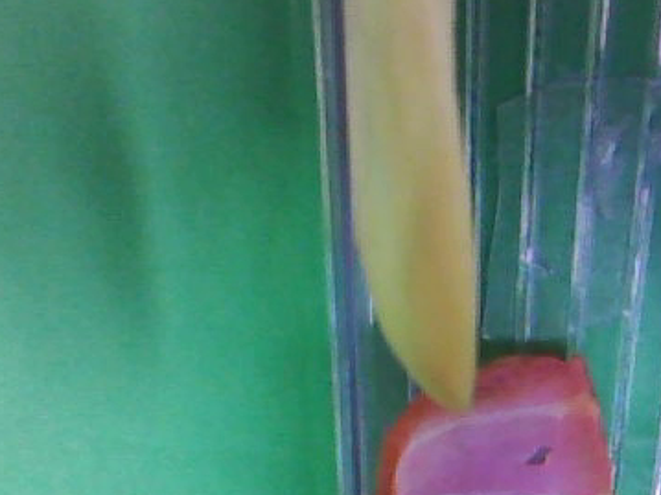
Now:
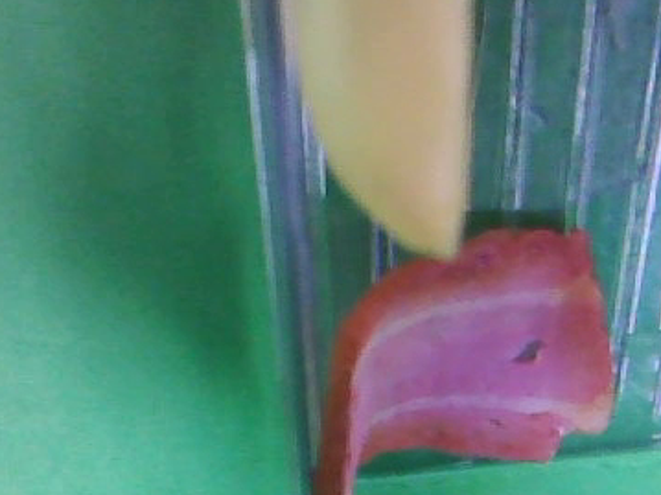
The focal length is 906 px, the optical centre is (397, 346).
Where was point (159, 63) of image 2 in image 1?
[249, 231]
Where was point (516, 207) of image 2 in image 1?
[526, 337]
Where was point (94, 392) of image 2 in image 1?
[181, 485]
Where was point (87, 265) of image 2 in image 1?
[183, 383]
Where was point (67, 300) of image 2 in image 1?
[165, 410]
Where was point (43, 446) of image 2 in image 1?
out of view
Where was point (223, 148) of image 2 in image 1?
[294, 292]
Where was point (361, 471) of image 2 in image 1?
out of view
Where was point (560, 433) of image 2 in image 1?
out of view
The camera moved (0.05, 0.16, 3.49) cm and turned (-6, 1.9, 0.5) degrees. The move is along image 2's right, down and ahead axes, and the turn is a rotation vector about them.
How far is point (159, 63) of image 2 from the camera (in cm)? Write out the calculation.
Same point in image 1: (249, 231)
Lens distortion: small
Without the rotation = (249, 231) rotated by (6, -1.9, -0.5) degrees = (213, 133)
Shift in y = 133 - 63 = 70 px
Pixels from centre = 133 - 346 = -213 px
Depth = (focal length * move down - pixels from centre * move ahead) / shift = (906 * 0.16 - (-213) * 3.49) / 70 = (144.96 - (-743.37)) / 70 = 888.33 / 70 = 12.7 cm
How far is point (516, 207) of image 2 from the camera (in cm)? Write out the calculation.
Same point in image 1: (526, 337)
Lens distortion: small
Without the rotation = (526, 337) rotated by (6, -1.9, -0.5) degrees = (496, 241)
Shift in y = 241 - 207 = 34 px
Pixels from centre = 241 - 346 = -105 px
Depth = (focal length * move down - pixels from centre * move ahead) / shift = (906 * 0.16 - (-105) * 3.49) / 34 = (144.96 - (-366.45)) / 34 = 511.41 / 34 = 15.0 cm
